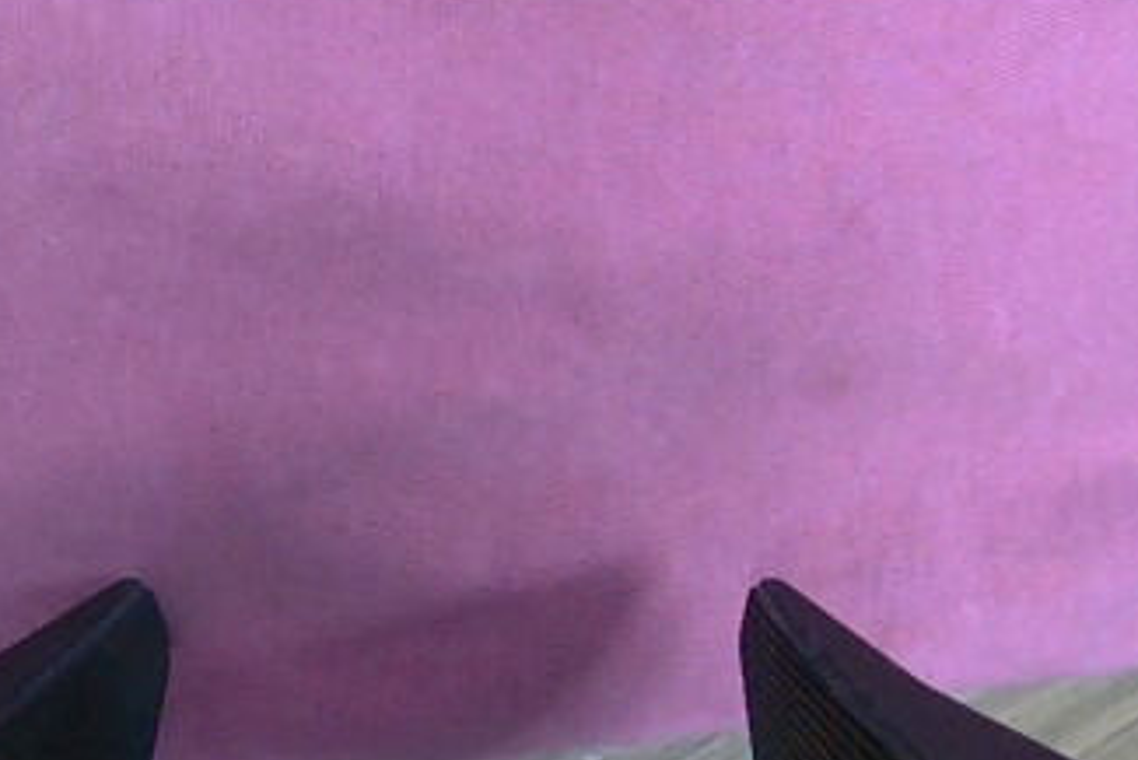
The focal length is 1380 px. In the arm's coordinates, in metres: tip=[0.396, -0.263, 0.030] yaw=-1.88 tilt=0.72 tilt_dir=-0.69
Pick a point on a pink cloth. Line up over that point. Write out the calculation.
Pink cloth: pixel (456, 127)
Going straight down, the gripper lands at: (411, 578)
Error right in the picture ≈ 0.006 m
Error up in the picture ≈ 0.051 m
Picture right, in the arm's axes = (cos(yaw), sin(yaw)) = (cos(-1.88), sin(-1.88)) = (-0.304, -0.953)
Picture up, in the arm's axes = (-sin(yaw), cos(yaw)) = (0.953, -0.304)
Move = error right × picture right + error up × picture up = 0.006 × (-0.304, -0.953) + 0.051 × (0.953, -0.304) = (0.047, -0.021) m
Target = tip + move = (0.396, -0.263) + (0.047, -0.021) = (0.443, -0.284) m
Length of the move = √(0.047² + (-0.021)²) = 0.051 m
Lined up already (within 0.02 m)? 0.051 ≥ 0.02, so no
